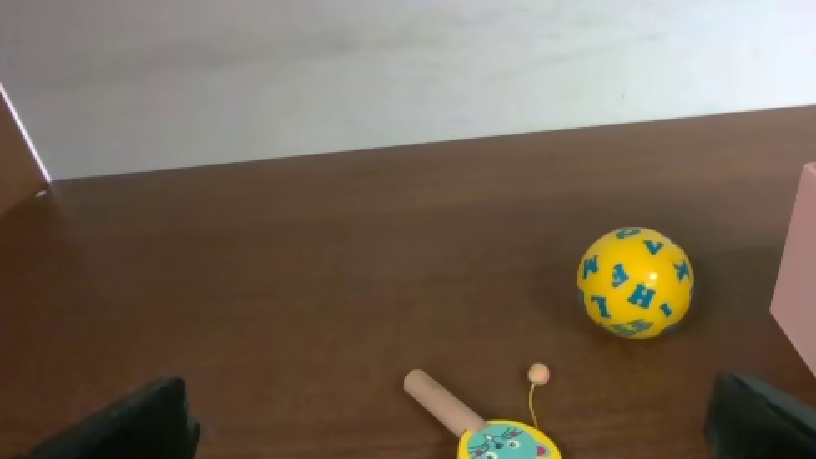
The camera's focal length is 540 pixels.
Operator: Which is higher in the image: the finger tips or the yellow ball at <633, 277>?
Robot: the yellow ball at <633, 277>
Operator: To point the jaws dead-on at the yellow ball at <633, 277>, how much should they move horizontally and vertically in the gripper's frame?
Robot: 102 mm right and 101 mm down
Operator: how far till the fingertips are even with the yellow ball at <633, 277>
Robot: 194 mm
